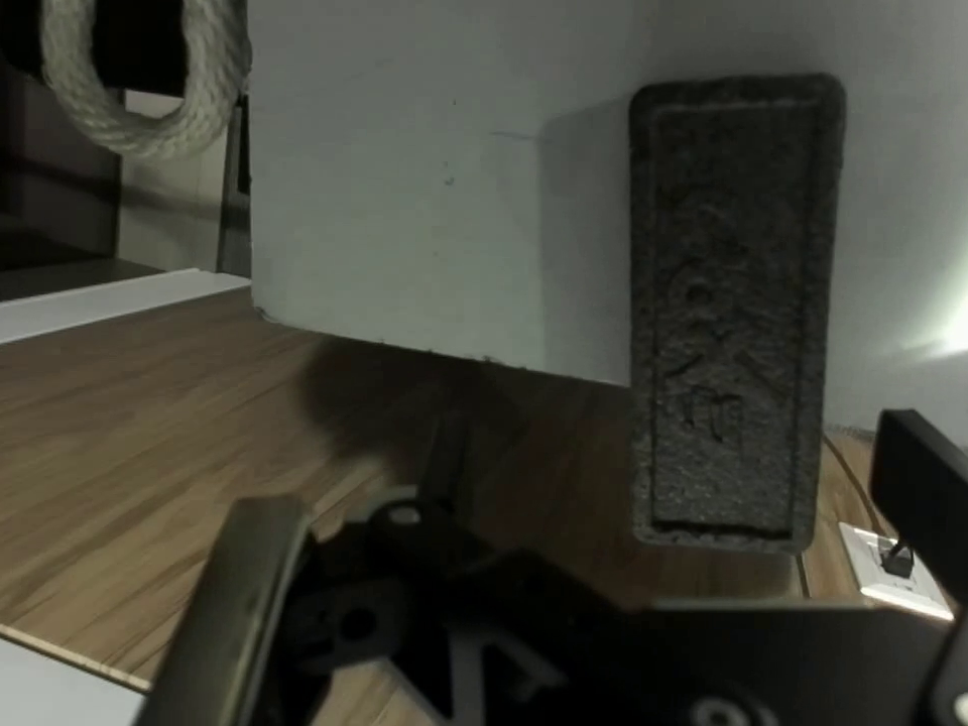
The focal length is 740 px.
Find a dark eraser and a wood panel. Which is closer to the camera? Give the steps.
Dark eraser: at (736, 313), depth: about 18.1 cm
Wood panel: at (102, 424), depth: about 72.2 cm
Comparison: 18.1 < 72.2
Closer to the camera: dark eraser
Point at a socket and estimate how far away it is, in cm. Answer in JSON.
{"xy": [870, 565], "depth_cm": 75.4}
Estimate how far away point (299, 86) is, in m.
0.24
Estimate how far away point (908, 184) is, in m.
0.20
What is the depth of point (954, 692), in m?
0.07
